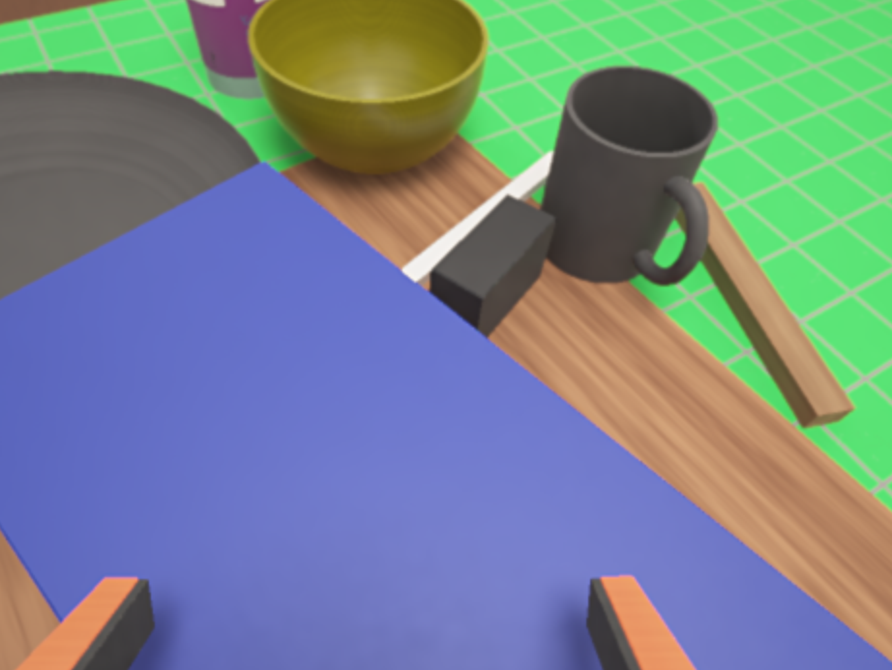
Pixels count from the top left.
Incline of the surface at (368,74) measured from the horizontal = 51°
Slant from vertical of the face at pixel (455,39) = 9°
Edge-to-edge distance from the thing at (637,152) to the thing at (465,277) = 0.5 inches
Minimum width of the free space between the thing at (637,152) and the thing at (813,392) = 0.8 inches
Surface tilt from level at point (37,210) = 0°
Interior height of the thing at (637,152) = 3.2 inches
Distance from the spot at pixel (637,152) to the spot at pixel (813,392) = 5.6 inches
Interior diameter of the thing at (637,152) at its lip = 2.6 inches
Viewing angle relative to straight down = 37°
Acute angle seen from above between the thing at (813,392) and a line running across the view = 77°
